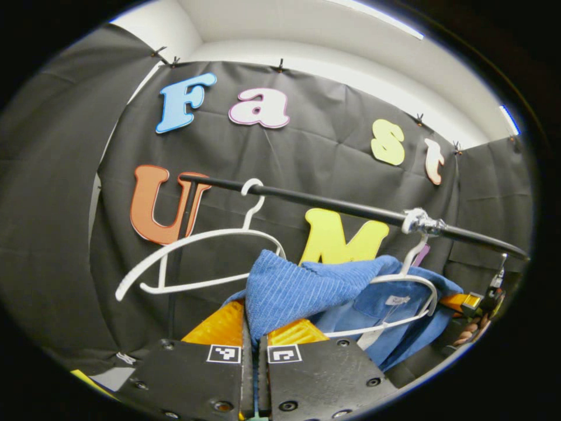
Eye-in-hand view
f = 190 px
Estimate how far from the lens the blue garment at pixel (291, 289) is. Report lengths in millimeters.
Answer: 113 mm
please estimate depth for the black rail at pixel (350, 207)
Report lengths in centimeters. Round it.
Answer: 22 cm
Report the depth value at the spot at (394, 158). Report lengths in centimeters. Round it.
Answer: 68 cm
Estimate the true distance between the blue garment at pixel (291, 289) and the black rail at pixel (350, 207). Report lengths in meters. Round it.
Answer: 0.15 m
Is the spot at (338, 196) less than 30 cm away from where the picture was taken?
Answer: No
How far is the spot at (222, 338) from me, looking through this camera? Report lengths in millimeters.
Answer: 73 mm
